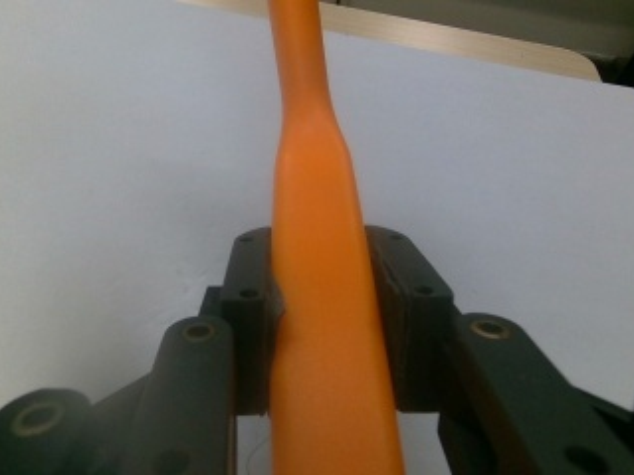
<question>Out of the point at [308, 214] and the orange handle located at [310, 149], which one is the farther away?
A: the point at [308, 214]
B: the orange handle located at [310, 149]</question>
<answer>B</answer>
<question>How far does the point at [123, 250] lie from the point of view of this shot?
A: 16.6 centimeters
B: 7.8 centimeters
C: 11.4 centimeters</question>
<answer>A</answer>
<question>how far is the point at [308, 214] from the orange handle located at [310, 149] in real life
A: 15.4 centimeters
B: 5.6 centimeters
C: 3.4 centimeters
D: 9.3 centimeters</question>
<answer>C</answer>
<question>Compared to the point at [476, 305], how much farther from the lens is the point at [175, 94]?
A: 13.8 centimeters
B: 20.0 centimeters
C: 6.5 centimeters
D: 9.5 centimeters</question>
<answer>C</answer>
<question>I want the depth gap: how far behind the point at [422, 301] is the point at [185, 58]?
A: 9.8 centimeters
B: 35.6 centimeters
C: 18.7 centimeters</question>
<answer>C</answer>
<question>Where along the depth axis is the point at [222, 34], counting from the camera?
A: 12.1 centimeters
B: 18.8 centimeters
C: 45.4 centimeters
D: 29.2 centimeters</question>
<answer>D</answer>
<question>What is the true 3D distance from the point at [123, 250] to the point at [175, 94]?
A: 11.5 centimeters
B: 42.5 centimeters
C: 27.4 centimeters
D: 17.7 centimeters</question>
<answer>A</answer>
